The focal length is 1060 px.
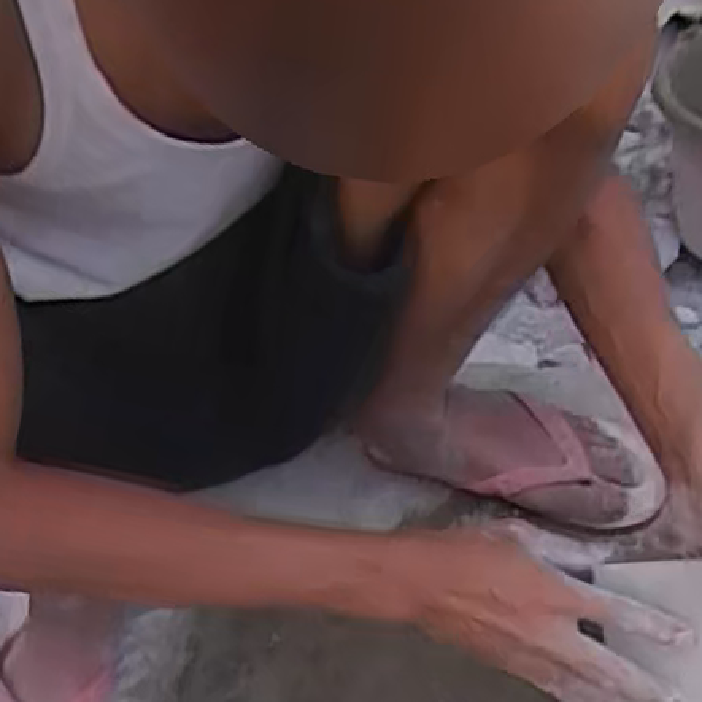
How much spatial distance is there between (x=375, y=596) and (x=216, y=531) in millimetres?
104

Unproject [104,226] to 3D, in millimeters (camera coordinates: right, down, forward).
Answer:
(-134, -67, 602)

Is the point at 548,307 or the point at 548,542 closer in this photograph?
the point at 548,542

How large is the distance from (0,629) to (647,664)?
0.498 metres

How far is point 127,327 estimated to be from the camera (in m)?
0.693

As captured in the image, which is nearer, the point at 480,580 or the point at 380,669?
the point at 480,580

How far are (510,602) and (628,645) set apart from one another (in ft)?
0.251

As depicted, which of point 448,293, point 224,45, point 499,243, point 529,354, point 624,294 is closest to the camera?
point 224,45

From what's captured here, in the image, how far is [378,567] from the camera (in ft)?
1.996

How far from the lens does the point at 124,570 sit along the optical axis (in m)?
0.554

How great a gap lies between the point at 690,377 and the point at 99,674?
1.464ft

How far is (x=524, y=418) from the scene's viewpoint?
790mm

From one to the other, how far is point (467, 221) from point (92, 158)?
187mm

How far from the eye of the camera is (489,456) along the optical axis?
77.4 centimetres

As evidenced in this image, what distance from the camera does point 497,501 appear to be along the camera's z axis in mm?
778

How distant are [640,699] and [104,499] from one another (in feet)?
1.113

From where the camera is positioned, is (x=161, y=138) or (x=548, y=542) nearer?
(x=161, y=138)

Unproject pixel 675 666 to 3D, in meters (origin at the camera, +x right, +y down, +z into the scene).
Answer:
(0.196, 0.191, 0.614)

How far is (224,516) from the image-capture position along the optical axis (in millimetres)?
586

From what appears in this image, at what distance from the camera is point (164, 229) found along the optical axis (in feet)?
2.000

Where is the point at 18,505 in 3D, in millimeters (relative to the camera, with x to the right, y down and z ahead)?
(-165, 78, 541)

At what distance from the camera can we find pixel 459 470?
0.797m

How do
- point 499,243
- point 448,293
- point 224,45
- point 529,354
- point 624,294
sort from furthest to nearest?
point 529,354 → point 624,294 → point 448,293 → point 499,243 → point 224,45
